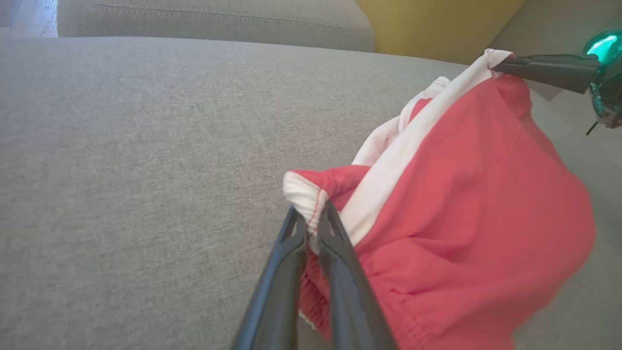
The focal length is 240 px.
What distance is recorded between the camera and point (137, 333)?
8.6cm

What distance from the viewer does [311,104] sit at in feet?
0.638

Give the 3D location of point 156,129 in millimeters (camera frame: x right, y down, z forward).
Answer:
(-92, -34, 140)

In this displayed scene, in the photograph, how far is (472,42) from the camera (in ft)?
1.879

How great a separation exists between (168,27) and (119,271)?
367 mm

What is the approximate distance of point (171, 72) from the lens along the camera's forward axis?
0.177 meters

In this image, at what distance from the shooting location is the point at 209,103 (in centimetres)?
16.5

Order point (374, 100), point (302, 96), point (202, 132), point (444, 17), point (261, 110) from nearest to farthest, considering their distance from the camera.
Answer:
point (202, 132) < point (261, 110) < point (302, 96) < point (374, 100) < point (444, 17)

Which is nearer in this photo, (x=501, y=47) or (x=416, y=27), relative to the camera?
(x=416, y=27)

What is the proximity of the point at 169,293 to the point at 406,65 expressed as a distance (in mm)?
365

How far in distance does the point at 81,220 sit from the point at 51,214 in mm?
13

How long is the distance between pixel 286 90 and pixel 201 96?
0.220 ft

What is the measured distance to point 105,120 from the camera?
13.5 centimetres

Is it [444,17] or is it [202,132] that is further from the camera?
[444,17]

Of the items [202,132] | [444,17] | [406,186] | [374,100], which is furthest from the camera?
[444,17]

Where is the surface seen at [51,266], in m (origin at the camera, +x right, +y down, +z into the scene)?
(-0.103, 0.033, 0.089)

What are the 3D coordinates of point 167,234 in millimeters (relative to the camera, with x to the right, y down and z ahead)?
(-66, 23, 108)

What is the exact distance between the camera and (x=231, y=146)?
14.7 centimetres

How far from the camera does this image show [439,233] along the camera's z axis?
12.1cm

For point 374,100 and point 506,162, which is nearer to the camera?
point 506,162

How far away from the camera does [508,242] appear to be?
5.35 inches

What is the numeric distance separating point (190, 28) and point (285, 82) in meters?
0.245

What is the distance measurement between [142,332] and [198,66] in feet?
0.618
